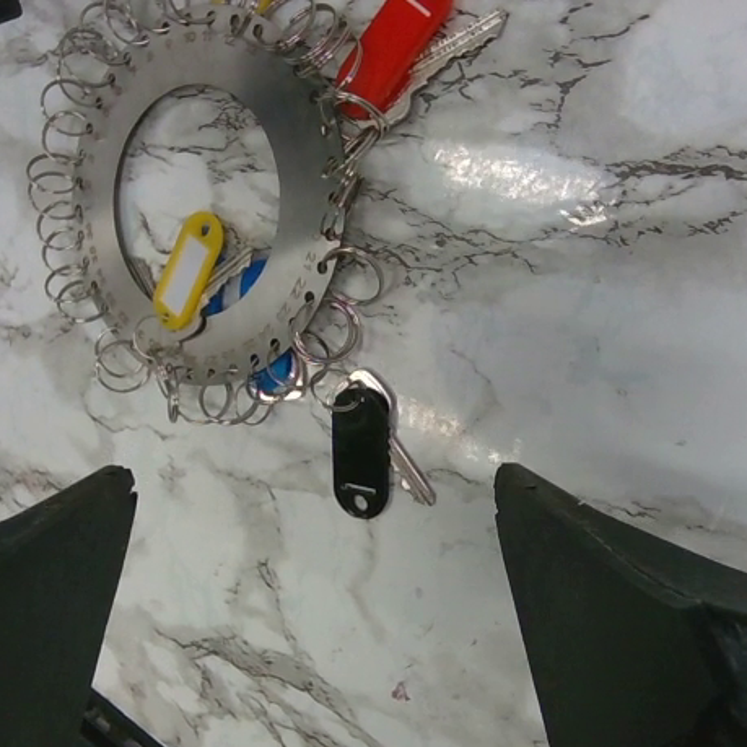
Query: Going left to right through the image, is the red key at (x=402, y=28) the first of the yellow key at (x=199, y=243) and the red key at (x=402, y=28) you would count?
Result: no
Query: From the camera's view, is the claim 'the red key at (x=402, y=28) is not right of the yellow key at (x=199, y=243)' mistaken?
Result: yes
